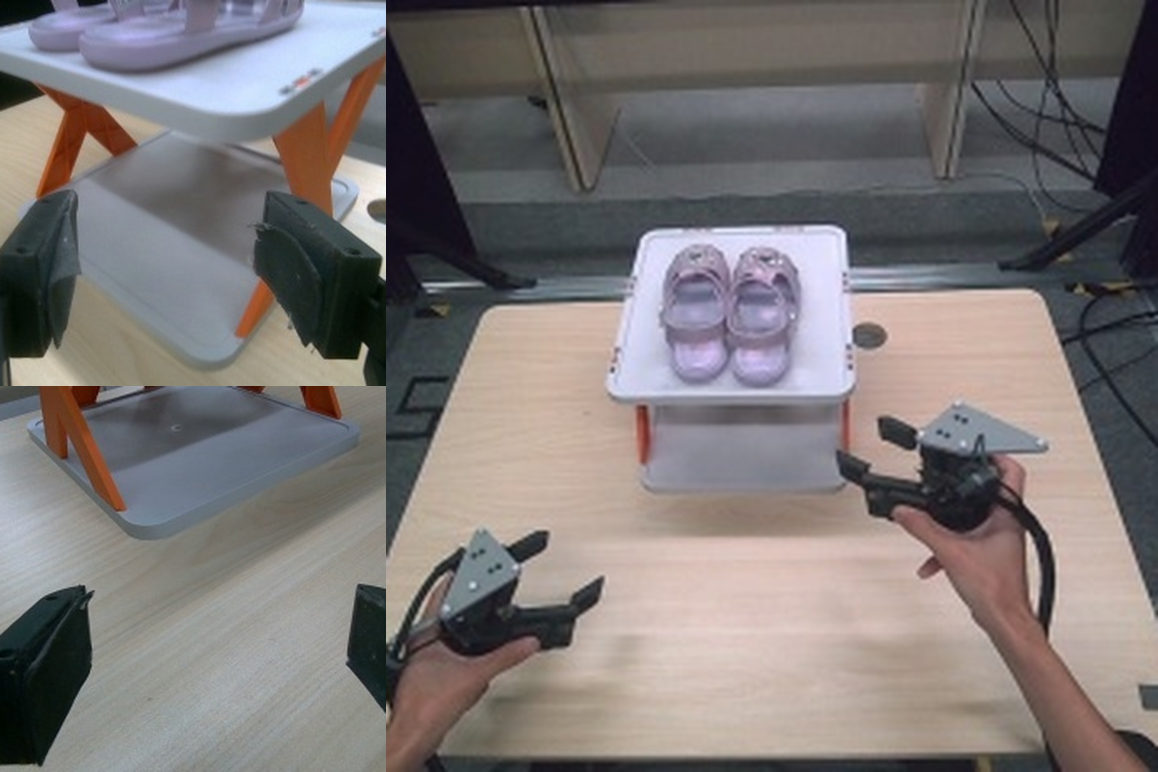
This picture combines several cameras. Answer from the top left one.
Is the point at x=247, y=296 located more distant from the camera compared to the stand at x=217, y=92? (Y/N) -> Y
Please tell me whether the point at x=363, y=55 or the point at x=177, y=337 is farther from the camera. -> point at x=177, y=337
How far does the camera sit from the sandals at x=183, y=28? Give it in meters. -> 0.179
